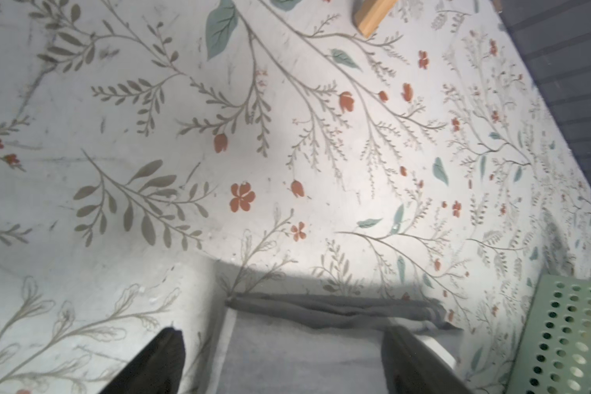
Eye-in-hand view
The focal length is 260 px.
Find: distance between gripper tips and the pale mint-green perforated plastic basket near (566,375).
[1] 20.5 cm
[2] 28.9 cm
[3] 40.8 cm
[4] 14.5 cm
[3] 40.8 cm
